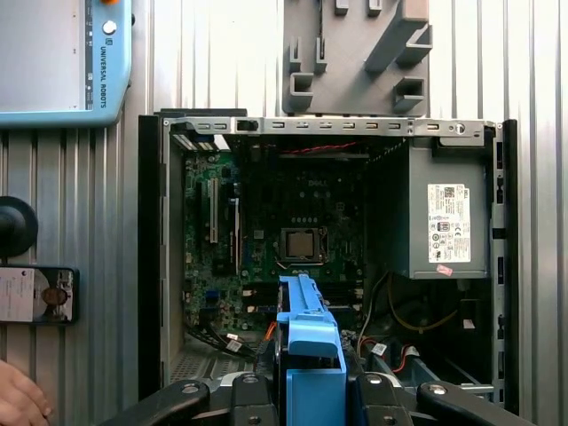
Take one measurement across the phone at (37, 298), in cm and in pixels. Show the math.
Physical size ≈ 7.8 cm
Edge pixels: (37, 324), (39, 266)
Size in pixels = √((39 − 37)² + (324 − 266)²) = 58 px
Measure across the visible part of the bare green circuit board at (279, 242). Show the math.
Physical size ≈ 24.3 cm
Edge pixels: (185, 241), (363, 243)
Size in pixels = √((363 − 185)² + (243 − 241)²) = 178 px
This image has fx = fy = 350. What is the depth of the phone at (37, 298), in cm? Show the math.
Depth = focal length × physical size ÷ size in pixels = 350 × 7.8 ÷ 58 = 47.1 cm
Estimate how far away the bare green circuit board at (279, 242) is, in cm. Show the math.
Depth = focal length × physical size ÷ size in pixels = 350 × 24.3 ÷ 178 = 47.8 cm
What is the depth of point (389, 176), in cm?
40.5
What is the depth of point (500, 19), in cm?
51.0
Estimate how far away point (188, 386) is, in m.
0.107
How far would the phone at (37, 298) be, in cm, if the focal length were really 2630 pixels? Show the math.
Depth = focal length × physical size ÷ size in pixels = 2630 × 7.8 ÷ 58 = 353.7 cm
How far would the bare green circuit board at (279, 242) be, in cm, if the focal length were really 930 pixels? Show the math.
Depth = focal length × physical size ÷ size in pixels = 930 × 24.3 ÷ 178 = 127.0 cm
